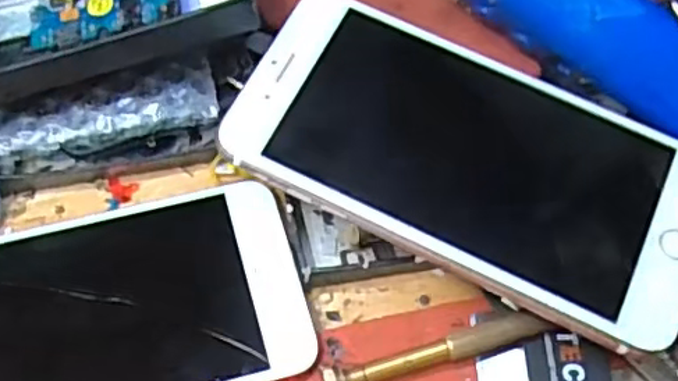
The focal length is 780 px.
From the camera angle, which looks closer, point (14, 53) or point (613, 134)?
point (14, 53)

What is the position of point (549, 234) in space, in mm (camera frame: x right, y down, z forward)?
(67, 14, 252)

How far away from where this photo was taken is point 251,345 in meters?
0.252

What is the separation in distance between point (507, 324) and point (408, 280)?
0.132 feet

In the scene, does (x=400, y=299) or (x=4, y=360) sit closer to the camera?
(x=4, y=360)

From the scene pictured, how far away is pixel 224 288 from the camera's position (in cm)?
26.3

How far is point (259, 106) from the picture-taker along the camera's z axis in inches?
10.23

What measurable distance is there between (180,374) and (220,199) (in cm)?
6.6

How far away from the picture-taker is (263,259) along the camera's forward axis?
10.55 inches

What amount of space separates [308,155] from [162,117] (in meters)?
0.055

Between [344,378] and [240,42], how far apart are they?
0.436ft

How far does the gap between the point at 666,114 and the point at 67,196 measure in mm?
215

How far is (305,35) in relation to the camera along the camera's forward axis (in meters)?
0.273

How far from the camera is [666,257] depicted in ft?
0.822

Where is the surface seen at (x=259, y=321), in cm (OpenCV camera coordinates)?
(-2.6, 4.4, 25.6)

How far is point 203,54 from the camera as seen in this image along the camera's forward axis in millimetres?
285

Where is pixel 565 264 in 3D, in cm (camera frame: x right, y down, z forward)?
(7.1, 2.3, 24.7)

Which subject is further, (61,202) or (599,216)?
(61,202)

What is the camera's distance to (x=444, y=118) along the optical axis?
26.7 cm

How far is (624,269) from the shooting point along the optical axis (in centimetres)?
24.8

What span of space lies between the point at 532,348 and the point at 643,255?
0.046 metres
